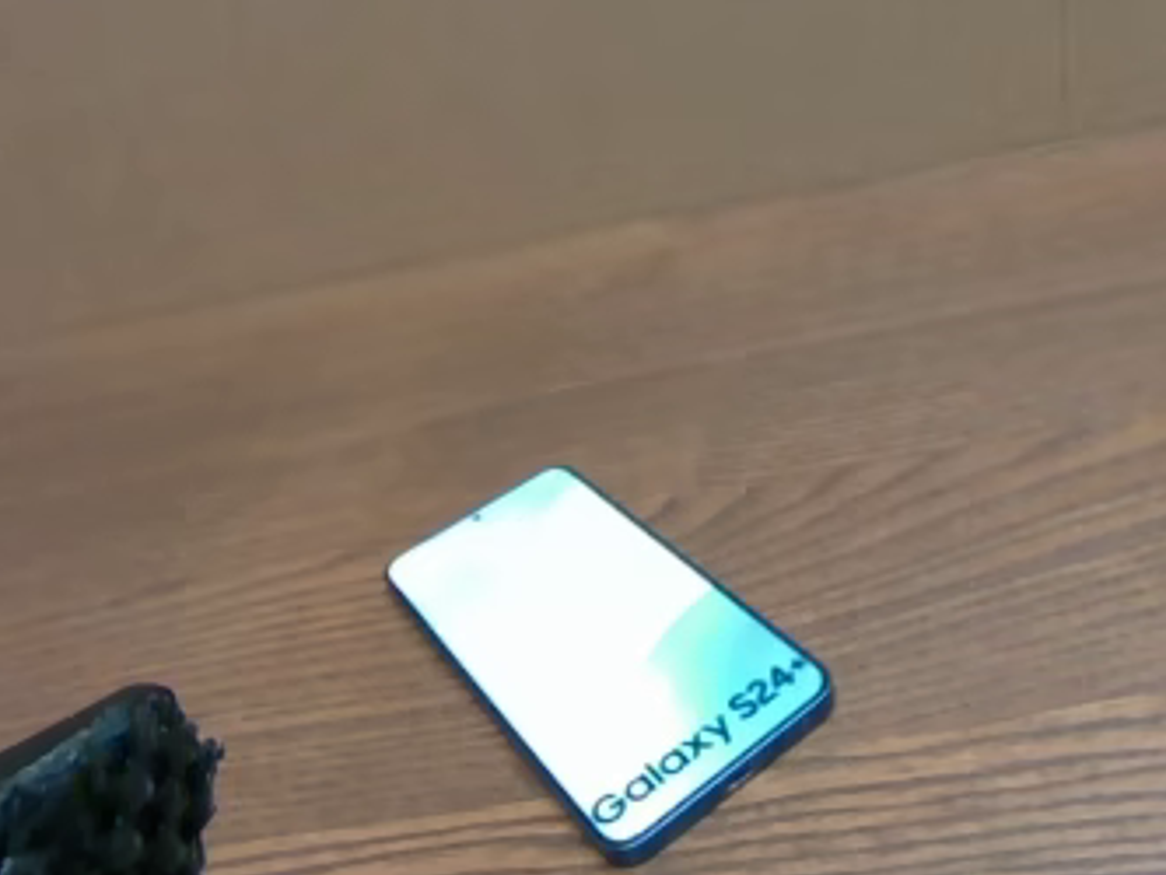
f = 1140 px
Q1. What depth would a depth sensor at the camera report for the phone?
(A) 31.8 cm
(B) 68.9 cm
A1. (A) 31.8 cm

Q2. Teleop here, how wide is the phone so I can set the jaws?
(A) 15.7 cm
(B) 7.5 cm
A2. (B) 7.5 cm

